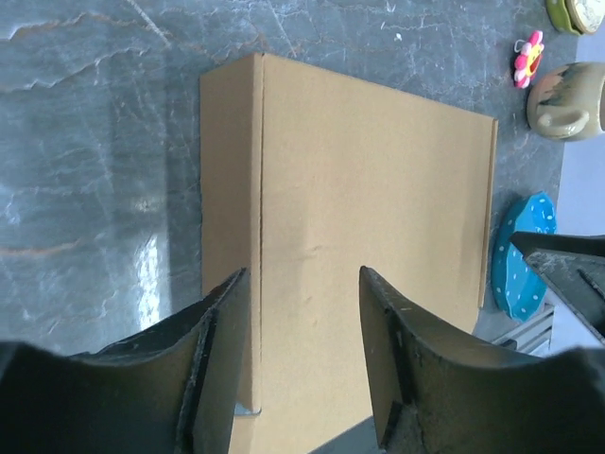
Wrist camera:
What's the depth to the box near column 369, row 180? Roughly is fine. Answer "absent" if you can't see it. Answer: About 23cm from the camera.
